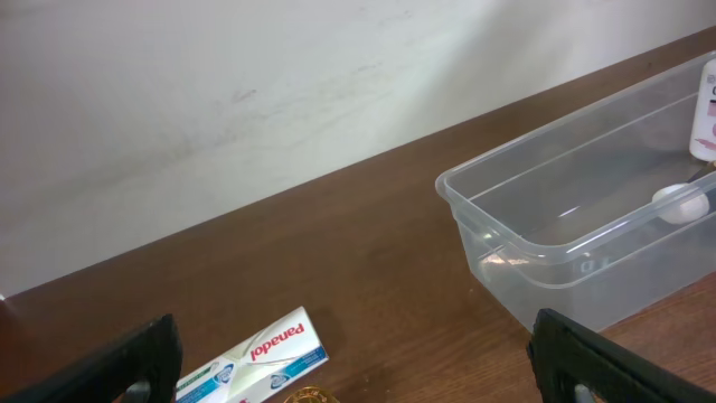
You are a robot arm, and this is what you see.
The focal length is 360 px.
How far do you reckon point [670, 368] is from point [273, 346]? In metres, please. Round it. ~0.27 metres
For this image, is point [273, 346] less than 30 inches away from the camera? yes
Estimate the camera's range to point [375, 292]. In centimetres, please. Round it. ~35 centimetres
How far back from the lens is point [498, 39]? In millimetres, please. ~592 millimetres
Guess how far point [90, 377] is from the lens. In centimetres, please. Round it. ~7 centimetres
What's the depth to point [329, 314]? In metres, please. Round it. ~0.35 metres
